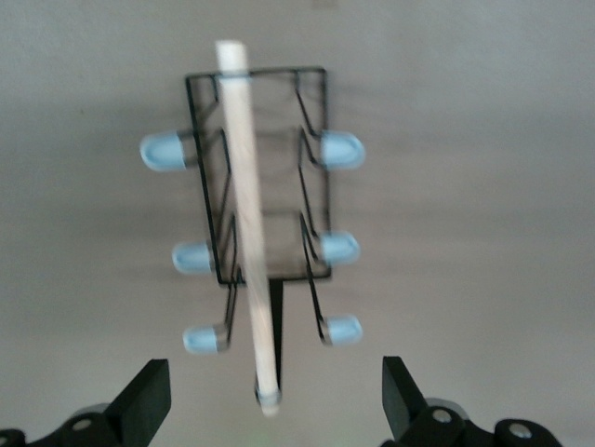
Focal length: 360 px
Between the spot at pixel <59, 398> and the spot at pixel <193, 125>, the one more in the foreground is the spot at pixel <193, 125>.
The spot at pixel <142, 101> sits 34 centimetres from the camera.
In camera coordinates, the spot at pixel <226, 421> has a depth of 52 centimetres.
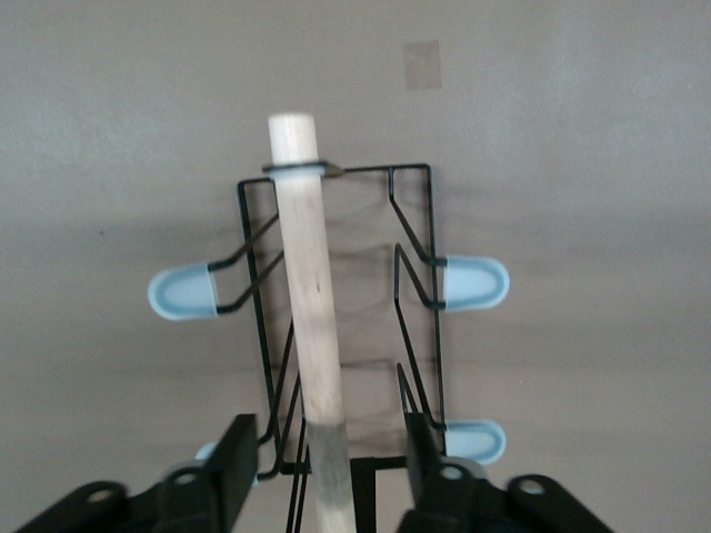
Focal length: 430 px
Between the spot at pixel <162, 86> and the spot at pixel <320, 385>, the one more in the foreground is the spot at pixel <320, 385>.
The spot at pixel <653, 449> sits 34 centimetres from the camera.
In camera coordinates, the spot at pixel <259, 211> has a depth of 30 centimetres.
